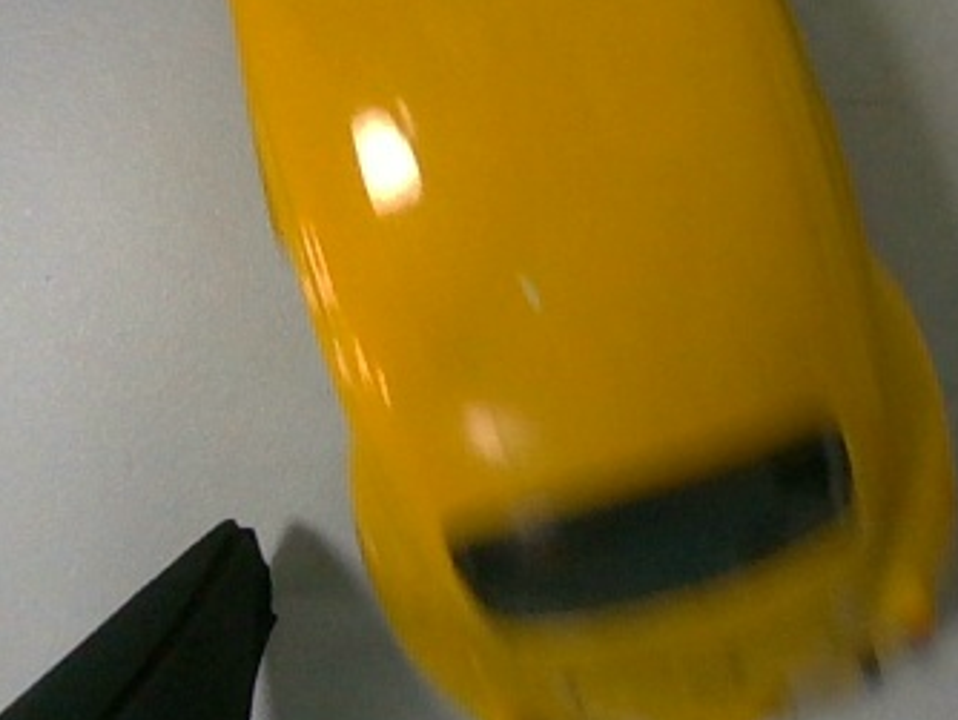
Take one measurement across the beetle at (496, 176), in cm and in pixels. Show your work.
Actual size ≈ 3.9 cm
Edge pixels: (280, 237), (819, 87)
Size in pixels = √((819 − 280)² + (237 − 87)²) = 559 px
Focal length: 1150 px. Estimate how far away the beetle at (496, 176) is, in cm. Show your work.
Distance from the camera = focal length × actual size / size in pixels = 1150 × 3.9 / 559 = 8.0 cm
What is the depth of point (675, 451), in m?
0.074
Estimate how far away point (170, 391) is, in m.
0.106
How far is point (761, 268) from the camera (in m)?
0.075
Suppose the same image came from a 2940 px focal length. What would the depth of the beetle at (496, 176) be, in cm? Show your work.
Distance from the camera = focal length × actual size / size in pixels = 2940 × 3.9 / 559 = 20.5 cm
